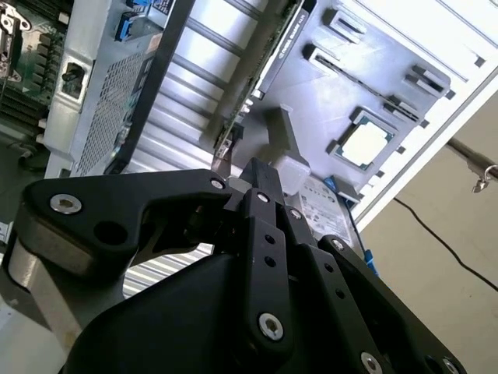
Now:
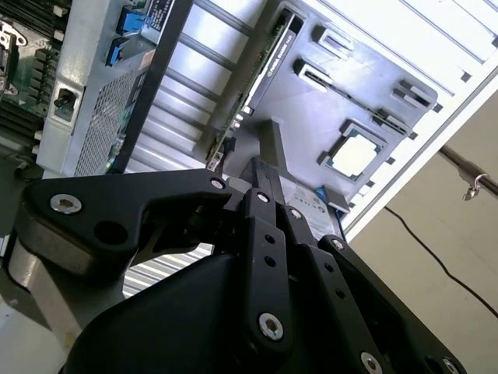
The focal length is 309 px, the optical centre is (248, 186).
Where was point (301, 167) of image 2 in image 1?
[310, 155]
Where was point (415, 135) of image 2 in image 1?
[427, 123]
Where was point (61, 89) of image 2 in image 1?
[69, 64]
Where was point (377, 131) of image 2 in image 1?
[387, 118]
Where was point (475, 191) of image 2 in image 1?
[485, 183]
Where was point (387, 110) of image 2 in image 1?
[398, 96]
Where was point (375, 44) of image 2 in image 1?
[387, 28]
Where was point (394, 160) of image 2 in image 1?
[404, 149]
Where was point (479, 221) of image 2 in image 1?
[483, 218]
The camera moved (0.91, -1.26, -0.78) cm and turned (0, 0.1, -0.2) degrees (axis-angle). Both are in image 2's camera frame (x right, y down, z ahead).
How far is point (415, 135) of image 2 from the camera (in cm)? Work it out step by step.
In image 1: (427, 123)
Lens distortion: small
With the camera's turn undone = (427, 123) rotated by (0, -0.1, 0.2) degrees = (426, 124)
Shift in x = 426 - 415 = 11 px
Pixels from centre = 426 - 248 = 178 px
Depth = (focal length × move right - pixels from centre × move ahead) / shift = (309 × 0.91 - 178 × (-0.78)) / 11 = (281.19 - (-138.84)) / 11 = 420.03 / 11 = 38.2 cm
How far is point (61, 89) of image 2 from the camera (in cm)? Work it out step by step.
In image 1: (69, 64)
Lens distortion: small
With the camera's turn undone = (69, 64) rotated by (0, -0.1, 0.2) degrees = (69, 63)
Shift in y = 63 - 89 = -26 px
Pixels from centre = 63 - 186 = -123 px
Depth = (focal length × move down - pixels from centre × move ahead) / shift = (309 × (-1.26) - (-123) × (-0.78)) / (-26) = (-389.34 - 95.94) / (-26) = -485.28 / (-26) = 18.7 cm
